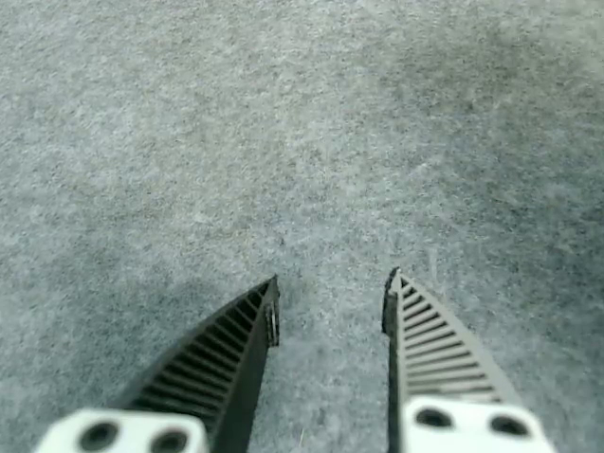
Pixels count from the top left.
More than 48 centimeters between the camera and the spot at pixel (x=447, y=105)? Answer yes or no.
no
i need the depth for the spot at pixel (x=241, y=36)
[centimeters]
27.4 centimeters
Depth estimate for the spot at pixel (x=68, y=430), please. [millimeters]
71 millimeters
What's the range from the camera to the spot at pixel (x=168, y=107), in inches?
9.9 inches
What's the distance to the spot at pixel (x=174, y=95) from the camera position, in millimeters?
256 millimeters
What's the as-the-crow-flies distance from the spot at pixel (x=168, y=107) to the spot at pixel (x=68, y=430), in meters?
0.212 meters
